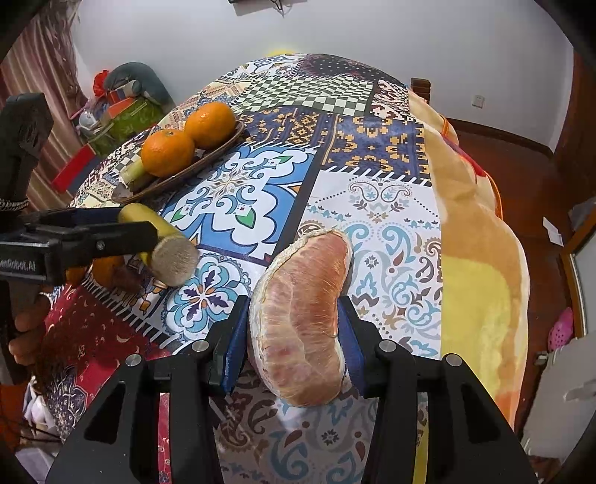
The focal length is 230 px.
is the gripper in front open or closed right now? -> it's partly closed, with its jaws around the piece of fruit.
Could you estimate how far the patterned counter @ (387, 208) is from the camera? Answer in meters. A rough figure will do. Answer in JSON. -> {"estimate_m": 0.15}
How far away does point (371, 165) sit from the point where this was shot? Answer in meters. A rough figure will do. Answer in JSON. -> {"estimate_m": 0.18}
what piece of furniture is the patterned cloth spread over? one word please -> table
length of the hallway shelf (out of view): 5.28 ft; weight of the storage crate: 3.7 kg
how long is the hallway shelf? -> 5.28 ft
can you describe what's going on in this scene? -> a black gripper is holding a peeled citrus segment over a table covered with a colorful patterned cloth. behind it there are two oranges on a dark plate, and another black gripper is at the left with a hand near it. the room has a pale wall, a reddish-brown floor and a pile of colorful stuff in the back corner.
